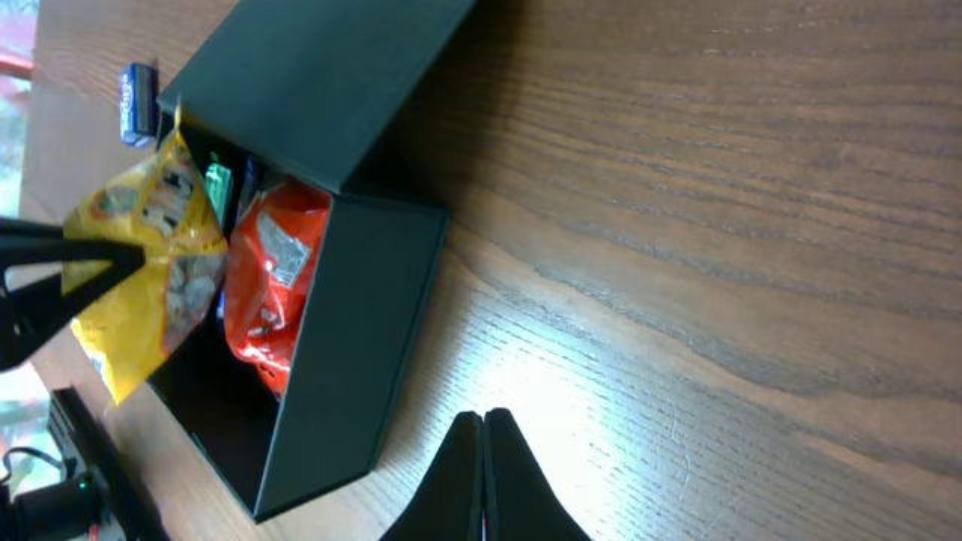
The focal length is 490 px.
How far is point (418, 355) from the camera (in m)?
0.29
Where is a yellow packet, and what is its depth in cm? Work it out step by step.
Position in the image: (148, 211)
Endpoints: (90, 195), (202, 317)
Size in pixels = √((202 - 90)² + (317 - 195)²) = 166 px
True size ≈ 9.0 cm
Depth = focal length · true size / size in pixels = 490 · 9.0 / 166 = 26.6 cm
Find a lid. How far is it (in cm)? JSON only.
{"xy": [295, 83], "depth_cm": 26.2}
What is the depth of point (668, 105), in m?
0.21
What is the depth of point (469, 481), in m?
0.07
